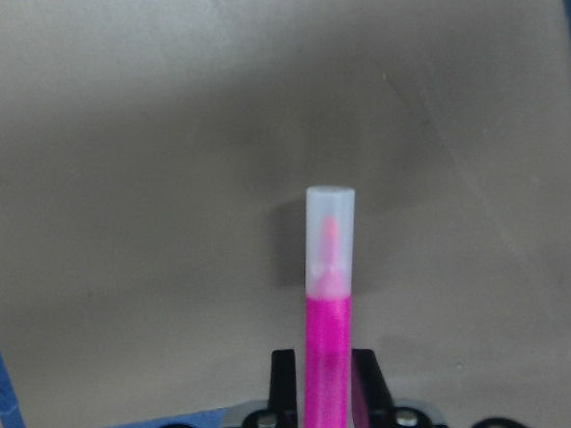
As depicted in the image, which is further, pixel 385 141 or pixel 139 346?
pixel 139 346

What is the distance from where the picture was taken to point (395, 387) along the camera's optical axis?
0.177 metres

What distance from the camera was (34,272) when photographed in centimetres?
18.4

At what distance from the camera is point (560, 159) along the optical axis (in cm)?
15.6

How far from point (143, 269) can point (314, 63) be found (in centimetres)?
9.6

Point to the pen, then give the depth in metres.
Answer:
(329,309), 0.161 metres

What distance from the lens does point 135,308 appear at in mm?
182

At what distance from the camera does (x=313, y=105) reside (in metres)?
0.161

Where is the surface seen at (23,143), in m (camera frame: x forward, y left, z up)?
(0.175, 0.096, 0.026)

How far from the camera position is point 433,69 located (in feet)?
0.510

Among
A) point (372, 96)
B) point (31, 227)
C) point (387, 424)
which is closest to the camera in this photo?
point (387, 424)

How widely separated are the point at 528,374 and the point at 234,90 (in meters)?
0.144

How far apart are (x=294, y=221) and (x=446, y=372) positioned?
0.078 meters

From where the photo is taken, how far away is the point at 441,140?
0.522ft

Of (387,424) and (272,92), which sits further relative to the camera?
(272,92)

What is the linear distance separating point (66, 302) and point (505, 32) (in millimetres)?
182

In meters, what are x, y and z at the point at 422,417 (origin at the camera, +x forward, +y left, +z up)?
(0.115, -0.032, -0.048)

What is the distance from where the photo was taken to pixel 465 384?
174 millimetres
